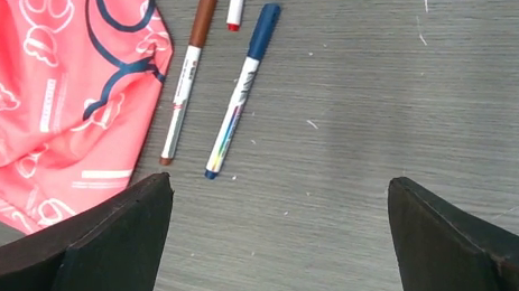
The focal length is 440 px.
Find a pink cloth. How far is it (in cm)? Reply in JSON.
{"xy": [52, 41], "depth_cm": 34.8}
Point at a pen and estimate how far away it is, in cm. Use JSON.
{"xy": [266, 22], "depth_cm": 31.8}
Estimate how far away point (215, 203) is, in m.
0.354
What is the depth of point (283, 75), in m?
0.326
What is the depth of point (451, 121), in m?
0.287
